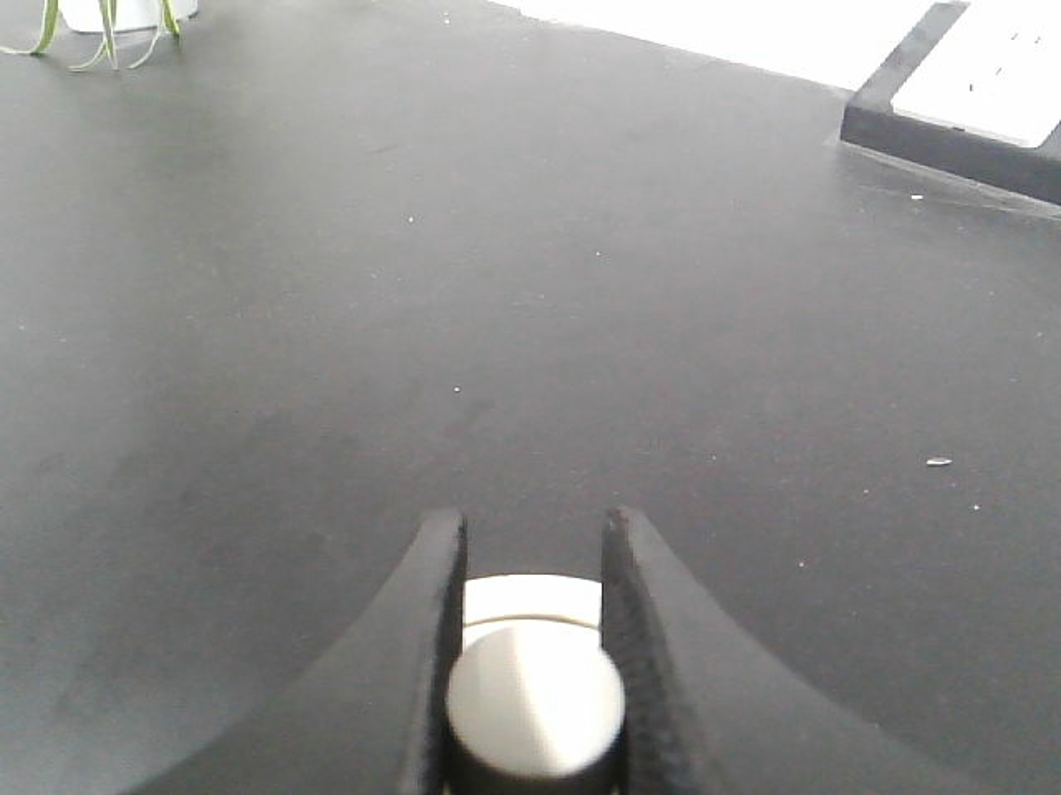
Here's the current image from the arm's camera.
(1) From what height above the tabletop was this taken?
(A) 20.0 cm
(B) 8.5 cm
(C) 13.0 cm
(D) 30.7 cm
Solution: A
